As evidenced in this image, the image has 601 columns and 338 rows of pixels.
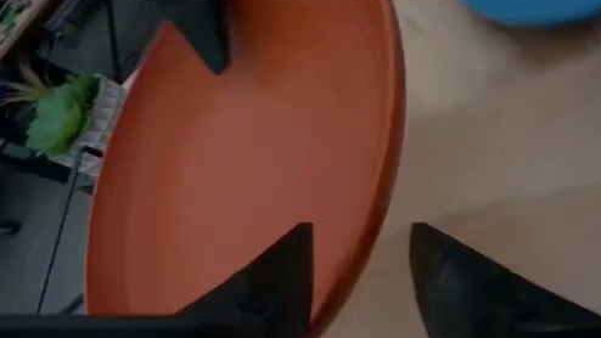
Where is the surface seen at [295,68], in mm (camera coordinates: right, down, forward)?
(-2, -46, 181)

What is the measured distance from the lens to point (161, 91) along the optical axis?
0.784 ft

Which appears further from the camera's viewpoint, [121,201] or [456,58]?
[456,58]

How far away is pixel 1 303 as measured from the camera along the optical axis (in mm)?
2960

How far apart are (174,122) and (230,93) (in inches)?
1.74

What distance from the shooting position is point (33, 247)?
117.49 inches

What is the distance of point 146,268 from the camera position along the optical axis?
211 mm

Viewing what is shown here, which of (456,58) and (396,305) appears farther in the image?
(456,58)

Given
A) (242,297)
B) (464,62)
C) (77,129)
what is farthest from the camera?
(77,129)

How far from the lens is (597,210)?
221mm

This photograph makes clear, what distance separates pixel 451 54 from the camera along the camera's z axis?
372 millimetres

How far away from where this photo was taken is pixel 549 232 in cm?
23.3

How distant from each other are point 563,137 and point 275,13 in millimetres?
203

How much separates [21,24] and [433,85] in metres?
2.84

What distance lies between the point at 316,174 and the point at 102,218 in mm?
139

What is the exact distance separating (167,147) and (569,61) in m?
0.31

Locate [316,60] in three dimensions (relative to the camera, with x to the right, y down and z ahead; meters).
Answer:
(0.007, -0.047, 0.170)

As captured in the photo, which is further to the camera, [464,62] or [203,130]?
[464,62]

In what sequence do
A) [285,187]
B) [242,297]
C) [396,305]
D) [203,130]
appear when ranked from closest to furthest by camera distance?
1. [242,297]
2. [285,187]
3. [203,130]
4. [396,305]

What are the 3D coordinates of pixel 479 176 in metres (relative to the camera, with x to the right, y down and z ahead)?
(0.128, 0.006, 0.271)

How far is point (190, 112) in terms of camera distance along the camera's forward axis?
22.9 cm

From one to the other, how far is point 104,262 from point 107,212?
0.095 feet

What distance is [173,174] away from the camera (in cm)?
22.9
